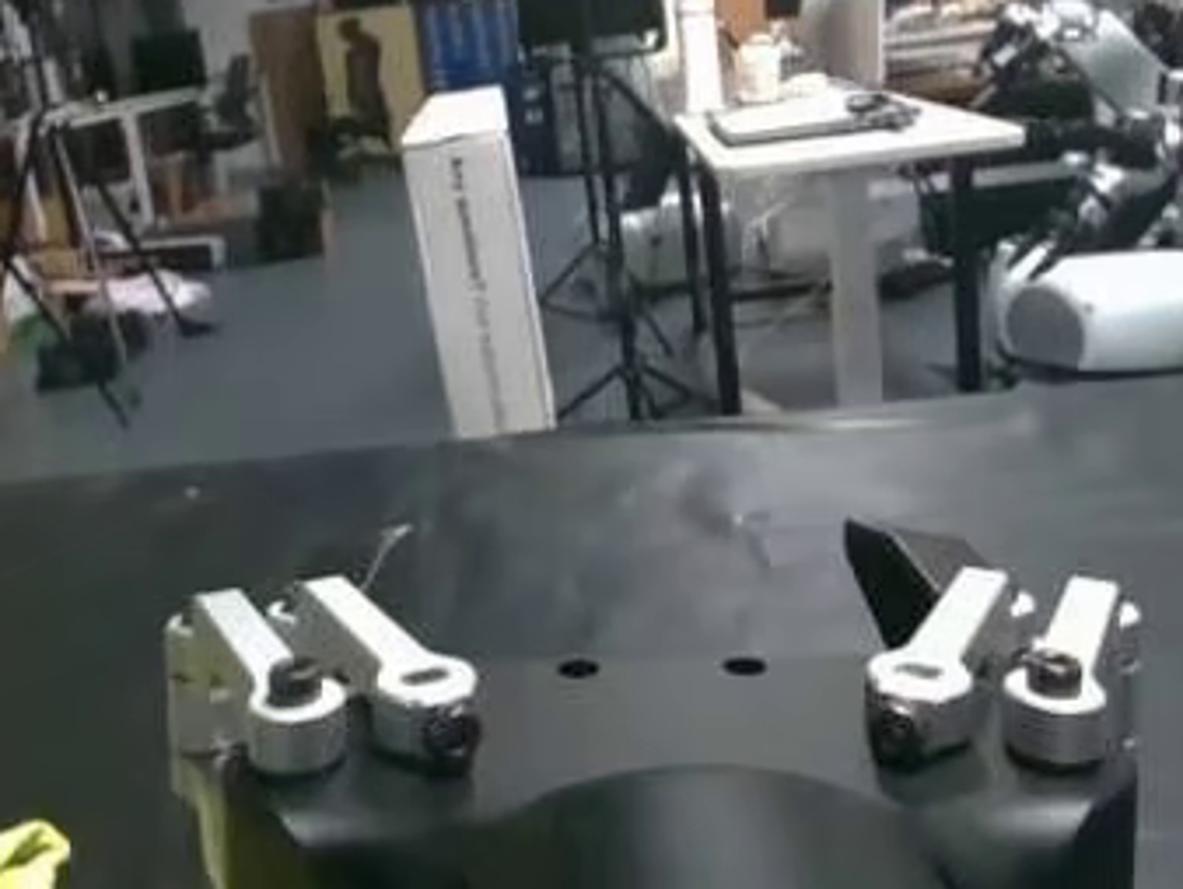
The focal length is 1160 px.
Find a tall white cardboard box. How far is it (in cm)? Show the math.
Location: (460, 176)
Opposite edges: (425, 273), (528, 256)
Span in pixels = sqrt((528 - 425)**2 + (273 - 256)**2) = 104 px
Physical span ~ 11.4 cm
Distance from the camera = focal length * physical span / span in pixels = 1160 * 11.4 / 104 = 127.2 cm
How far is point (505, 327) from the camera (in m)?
1.27
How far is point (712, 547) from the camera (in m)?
0.47
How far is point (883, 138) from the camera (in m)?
1.39
